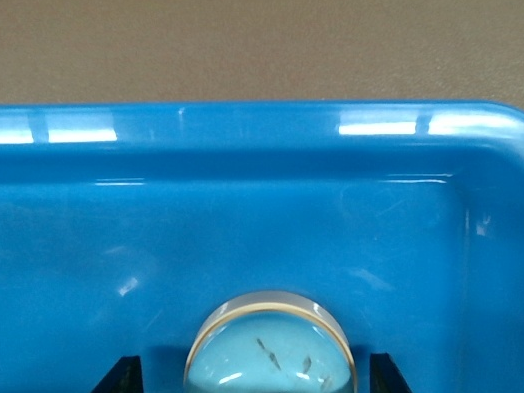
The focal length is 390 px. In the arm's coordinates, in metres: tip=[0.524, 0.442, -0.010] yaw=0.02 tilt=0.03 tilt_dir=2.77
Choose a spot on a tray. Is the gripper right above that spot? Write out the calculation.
Tray: pixel (429, 219)
Where the gripper would land: (255, 361)
Gap right in the picture ≈ 0.068 m
Gap up in the picture ≈ 0.061 m
Picture right, in the arm's axes = (cos(yaw), sin(yaw)) = (cos(0.02), sin(0.02)) = (1.000, 0.020)
Picture up, in the arm's axes = (-sin(yaw), cos(yaw)) = (-0.020, 1.000)
Move = gap right × picture right + gap up × picture up = 0.068 × (1.000, 0.020) + 0.061 × (-0.020, 1.000) = (0.067, 0.062) m
Goal = tip + move = (0.524, 0.442) + (0.067, 0.062) = (0.591, 0.504) m
Length of the move = √(0.067² + 0.062²) = 0.091 m
Lined up (within 0.02 m)? 0.091 ≥ 0.02, so no
